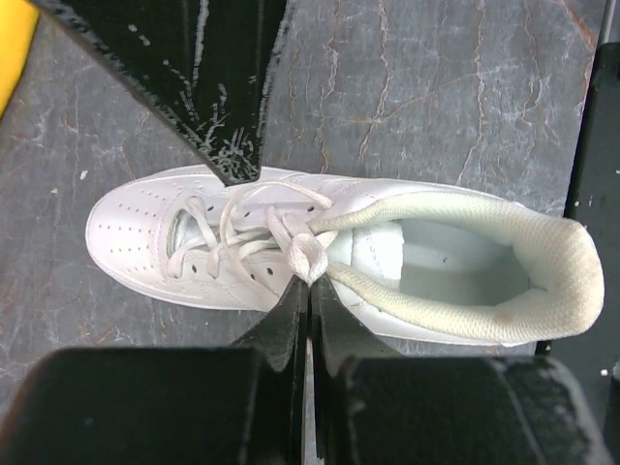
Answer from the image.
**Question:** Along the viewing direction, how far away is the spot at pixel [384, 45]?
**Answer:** 282 millimeters

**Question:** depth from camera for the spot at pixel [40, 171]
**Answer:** 303 millimeters

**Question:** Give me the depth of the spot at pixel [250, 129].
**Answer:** 121 millimeters

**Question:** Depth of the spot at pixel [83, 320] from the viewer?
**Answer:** 283 millimeters

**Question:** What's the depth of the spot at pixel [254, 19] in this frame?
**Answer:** 101 millimeters

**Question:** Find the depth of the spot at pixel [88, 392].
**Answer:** 31 millimeters

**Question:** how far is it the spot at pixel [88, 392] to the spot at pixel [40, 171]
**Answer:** 345 millimeters

